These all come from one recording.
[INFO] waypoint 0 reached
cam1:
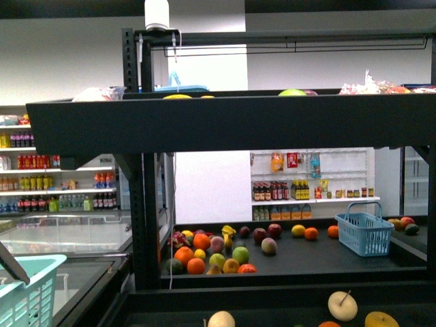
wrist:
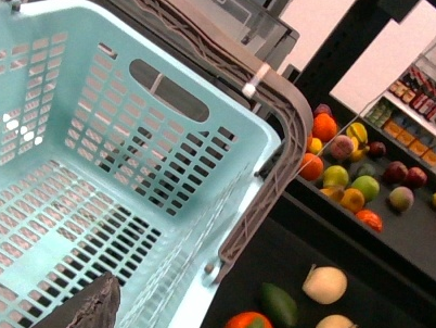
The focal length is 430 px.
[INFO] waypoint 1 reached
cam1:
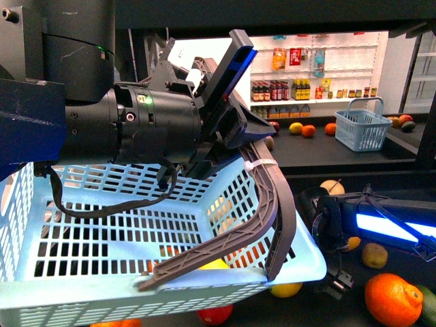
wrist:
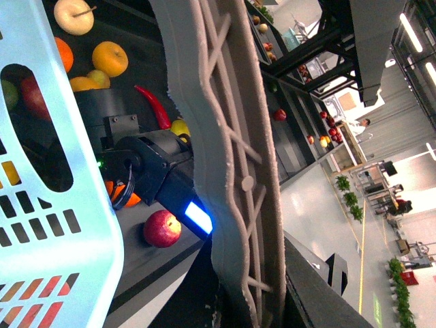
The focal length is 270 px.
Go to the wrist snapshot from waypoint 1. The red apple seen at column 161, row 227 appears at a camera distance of 55.3 centimetres.
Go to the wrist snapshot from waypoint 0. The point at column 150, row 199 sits 56.1 centimetres from the camera.
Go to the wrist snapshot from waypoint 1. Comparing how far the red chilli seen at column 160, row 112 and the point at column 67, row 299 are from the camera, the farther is the red chilli seen at column 160, row 112.
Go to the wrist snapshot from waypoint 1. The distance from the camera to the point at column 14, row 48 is 19.3 centimetres.
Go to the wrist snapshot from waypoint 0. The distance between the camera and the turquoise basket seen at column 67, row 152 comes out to 55.3 centimetres.
